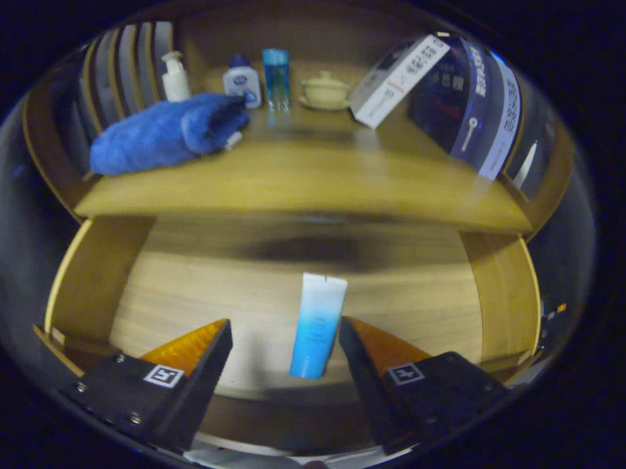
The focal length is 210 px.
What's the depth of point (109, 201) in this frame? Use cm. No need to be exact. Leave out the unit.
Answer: 14
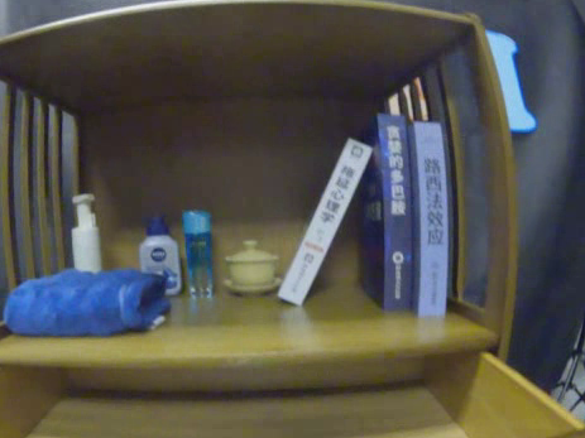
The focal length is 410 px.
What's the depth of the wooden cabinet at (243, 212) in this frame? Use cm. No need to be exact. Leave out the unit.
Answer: 69
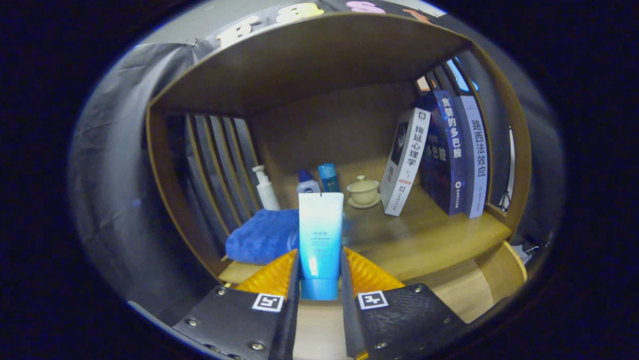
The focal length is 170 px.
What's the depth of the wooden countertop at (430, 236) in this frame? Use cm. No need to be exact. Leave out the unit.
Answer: 22
